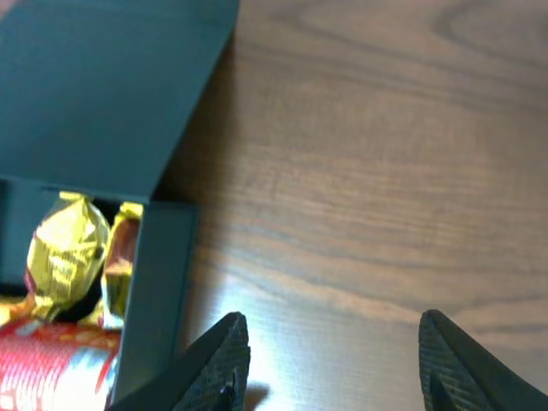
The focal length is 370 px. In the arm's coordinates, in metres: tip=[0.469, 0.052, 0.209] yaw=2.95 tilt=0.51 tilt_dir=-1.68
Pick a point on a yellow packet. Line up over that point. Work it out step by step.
Yellow packet: pixel (66, 252)
Where the gripper would land: (341, 265)
Error right in the image ≈ -0.220 m
Error up in the image ≈ 0.009 m
Image right, in the arm's axes = (cos(yaw), sin(yaw)) = (cos(2.95), sin(2.95)) = (-0.982, 0.190)
Image up, in the arm's axes = (-sin(yaw), cos(yaw)) = (-0.190, -0.982)
Move = error right × image right + error up × image up = -0.220 × (-0.982, 0.190) + 0.009 × (-0.190, -0.982) = (0.214, -0.051) m
Goal = tip + move = (0.469, 0.052) + (0.214, -0.051) = (0.683, 0.001) m
Length of the move = √(0.214² + (-0.051)²) = 0.220 m
Already lined up (within 0.02 m)? 0.220 ≥ 0.02, so no
